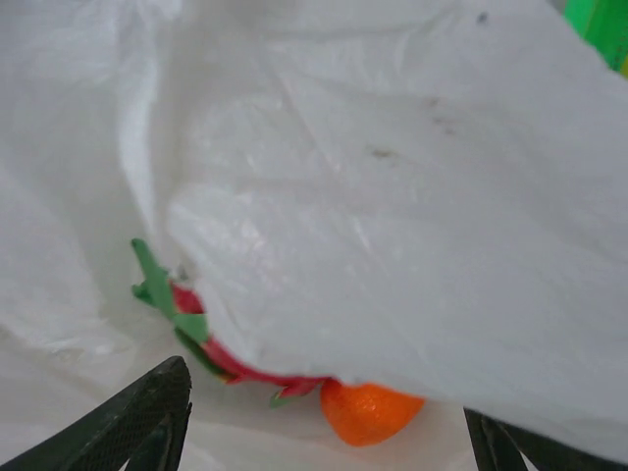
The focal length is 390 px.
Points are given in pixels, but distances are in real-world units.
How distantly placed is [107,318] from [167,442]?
28.9 centimetres

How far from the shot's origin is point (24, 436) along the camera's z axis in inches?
11.90

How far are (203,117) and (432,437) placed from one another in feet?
0.960

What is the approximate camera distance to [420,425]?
0.242 m

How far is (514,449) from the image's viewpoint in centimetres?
7.6

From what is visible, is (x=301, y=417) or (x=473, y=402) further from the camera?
(x=301, y=417)

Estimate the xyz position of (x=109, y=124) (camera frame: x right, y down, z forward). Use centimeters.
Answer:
(-18.6, -10.0, 34.0)

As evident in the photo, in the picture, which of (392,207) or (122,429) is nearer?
(122,429)

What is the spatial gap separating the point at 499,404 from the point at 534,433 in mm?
12

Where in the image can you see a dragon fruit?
(211, 353)

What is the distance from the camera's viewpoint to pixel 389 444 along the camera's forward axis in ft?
0.794

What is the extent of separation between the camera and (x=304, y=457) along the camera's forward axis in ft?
0.820

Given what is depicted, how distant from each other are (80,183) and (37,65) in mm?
131

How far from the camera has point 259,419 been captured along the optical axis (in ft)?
0.875

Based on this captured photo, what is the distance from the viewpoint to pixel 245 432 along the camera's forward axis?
265mm

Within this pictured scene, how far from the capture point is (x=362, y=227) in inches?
10.28

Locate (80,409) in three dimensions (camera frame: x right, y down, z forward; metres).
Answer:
(-0.187, 0.137, 0.300)

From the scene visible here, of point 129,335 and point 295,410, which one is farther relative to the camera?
point 129,335

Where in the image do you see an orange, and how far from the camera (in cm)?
(371, 412), 21.9 cm
